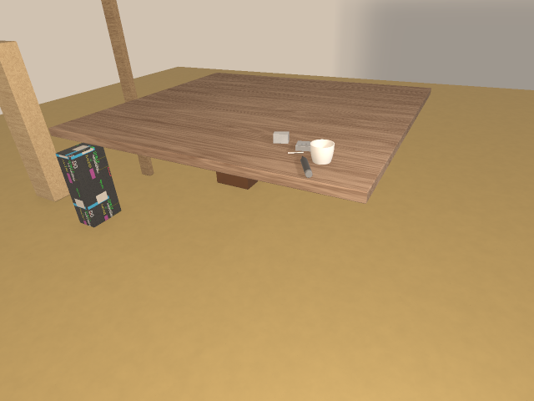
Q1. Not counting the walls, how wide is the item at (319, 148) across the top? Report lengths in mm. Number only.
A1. 56

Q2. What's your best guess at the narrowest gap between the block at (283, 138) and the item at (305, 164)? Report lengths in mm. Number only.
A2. 116

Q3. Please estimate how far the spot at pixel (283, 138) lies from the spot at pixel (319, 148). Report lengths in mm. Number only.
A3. 180

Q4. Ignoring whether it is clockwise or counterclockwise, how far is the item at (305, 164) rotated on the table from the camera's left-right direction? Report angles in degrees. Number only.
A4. 87

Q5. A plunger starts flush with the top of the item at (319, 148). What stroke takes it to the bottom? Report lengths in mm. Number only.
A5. 38

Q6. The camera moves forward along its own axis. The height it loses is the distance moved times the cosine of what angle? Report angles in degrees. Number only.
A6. 60

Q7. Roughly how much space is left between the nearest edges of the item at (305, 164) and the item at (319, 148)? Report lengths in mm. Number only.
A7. 14

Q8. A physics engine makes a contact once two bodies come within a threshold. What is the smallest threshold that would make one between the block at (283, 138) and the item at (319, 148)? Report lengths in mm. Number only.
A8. 120

